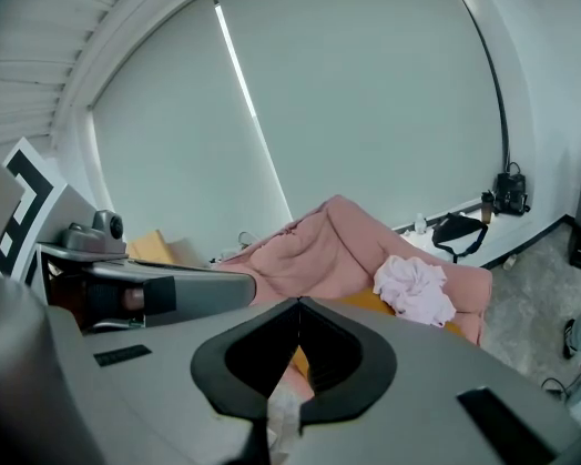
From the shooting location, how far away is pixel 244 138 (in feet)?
2.791

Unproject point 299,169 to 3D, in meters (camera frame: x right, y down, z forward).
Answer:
(0.049, -0.347, 0.878)

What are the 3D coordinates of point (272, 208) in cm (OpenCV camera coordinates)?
(-11.3, -14.8, 102.0)

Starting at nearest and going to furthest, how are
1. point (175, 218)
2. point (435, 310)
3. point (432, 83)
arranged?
1. point (435, 310)
2. point (432, 83)
3. point (175, 218)

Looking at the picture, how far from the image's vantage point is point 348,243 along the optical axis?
0.678 metres

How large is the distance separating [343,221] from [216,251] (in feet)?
3.152

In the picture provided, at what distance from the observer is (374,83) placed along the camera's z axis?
0.618m

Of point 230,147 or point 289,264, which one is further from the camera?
point 230,147

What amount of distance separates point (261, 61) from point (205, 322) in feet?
3.645

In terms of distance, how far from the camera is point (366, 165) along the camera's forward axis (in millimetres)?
823

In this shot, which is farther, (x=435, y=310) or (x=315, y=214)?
(x=315, y=214)

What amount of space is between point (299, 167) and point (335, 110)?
361mm

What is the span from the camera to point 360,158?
0.808 m

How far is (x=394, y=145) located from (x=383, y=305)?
0.812 metres

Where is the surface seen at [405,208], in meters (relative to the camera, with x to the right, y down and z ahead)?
(0.709, -0.138, 0.898)

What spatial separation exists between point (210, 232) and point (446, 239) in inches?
60.99

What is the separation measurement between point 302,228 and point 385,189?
0.600 meters

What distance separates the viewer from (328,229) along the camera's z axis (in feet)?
2.211

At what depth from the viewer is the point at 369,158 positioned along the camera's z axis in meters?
0.801

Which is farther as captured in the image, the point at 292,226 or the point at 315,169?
the point at 315,169

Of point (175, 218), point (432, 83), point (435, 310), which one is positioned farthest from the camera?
point (175, 218)

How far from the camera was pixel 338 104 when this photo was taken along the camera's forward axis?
700 mm

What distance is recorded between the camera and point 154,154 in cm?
94.6
